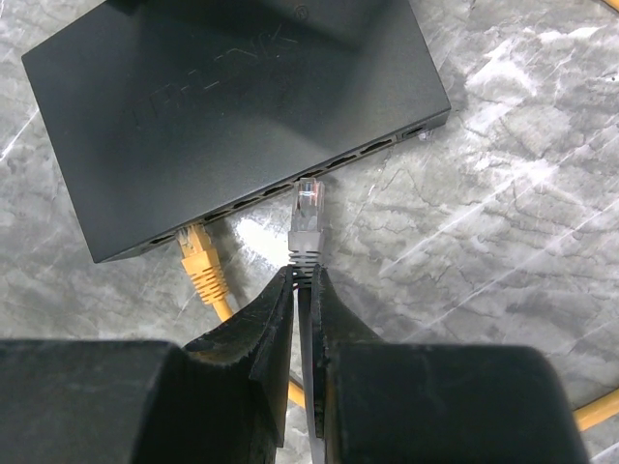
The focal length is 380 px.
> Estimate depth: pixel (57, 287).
20 centimeters from the camera.
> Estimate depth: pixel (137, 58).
16 centimeters from the camera.
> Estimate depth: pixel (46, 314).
21 centimeters from the camera.
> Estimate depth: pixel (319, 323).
9 centimeters from the camera.
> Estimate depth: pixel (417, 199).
16 centimeters from the camera.
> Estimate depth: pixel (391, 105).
13 centimeters from the camera.
